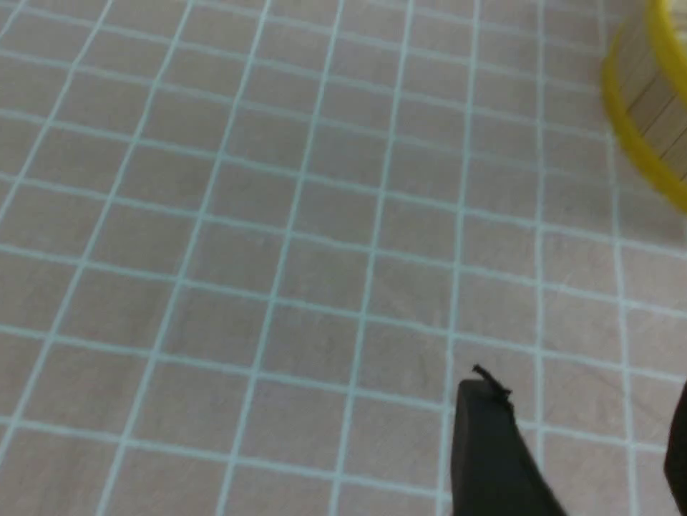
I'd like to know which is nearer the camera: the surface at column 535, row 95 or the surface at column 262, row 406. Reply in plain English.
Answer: The surface at column 262, row 406 is nearer the lens.
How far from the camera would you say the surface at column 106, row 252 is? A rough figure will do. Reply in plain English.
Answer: It's 13 in away.
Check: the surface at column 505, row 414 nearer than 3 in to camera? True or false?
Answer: false
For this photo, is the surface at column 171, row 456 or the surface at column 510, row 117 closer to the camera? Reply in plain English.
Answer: It looks like the surface at column 171, row 456 is nearer.
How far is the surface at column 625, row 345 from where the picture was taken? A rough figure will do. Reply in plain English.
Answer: Around 14 in.
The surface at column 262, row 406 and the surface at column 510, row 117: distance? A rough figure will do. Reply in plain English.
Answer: The distance is about 10 in.
